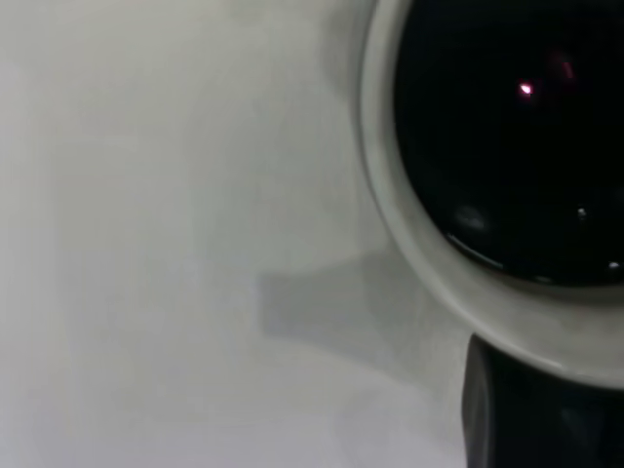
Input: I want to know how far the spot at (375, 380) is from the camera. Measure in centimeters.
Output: 22.0 centimeters
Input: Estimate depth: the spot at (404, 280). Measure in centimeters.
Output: 20.5 centimeters
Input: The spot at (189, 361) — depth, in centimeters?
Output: 23.0 centimeters
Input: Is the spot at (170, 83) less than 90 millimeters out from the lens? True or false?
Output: false
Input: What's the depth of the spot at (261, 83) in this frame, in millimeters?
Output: 194 millimeters
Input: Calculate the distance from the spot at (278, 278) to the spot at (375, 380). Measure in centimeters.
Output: 5.2 centimeters
